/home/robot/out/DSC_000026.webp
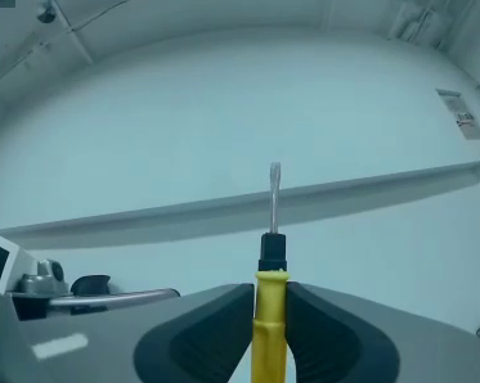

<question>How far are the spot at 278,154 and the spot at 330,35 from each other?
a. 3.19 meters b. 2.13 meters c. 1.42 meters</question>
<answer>c</answer>
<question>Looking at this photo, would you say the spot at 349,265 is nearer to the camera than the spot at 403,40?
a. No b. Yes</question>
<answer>b</answer>
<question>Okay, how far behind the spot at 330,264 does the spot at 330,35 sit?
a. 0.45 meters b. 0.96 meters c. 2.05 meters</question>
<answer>a</answer>
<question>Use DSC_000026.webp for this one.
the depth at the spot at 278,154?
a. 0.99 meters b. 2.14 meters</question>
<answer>a</answer>
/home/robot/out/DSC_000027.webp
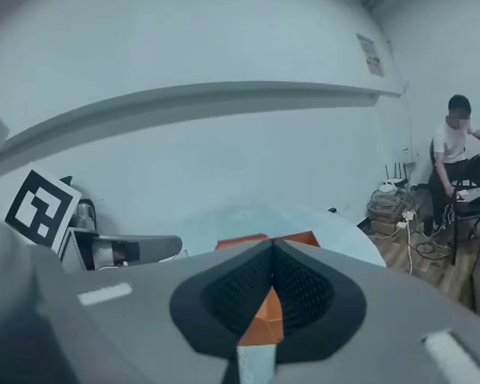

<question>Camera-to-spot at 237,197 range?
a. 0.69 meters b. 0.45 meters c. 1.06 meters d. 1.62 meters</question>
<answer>c</answer>
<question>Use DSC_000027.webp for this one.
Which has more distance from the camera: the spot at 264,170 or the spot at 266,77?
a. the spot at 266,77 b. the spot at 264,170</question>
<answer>b</answer>
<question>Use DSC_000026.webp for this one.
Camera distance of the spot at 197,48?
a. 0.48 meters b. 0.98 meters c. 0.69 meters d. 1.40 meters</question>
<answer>d</answer>
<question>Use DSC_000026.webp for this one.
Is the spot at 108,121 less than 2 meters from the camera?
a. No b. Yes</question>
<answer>b</answer>
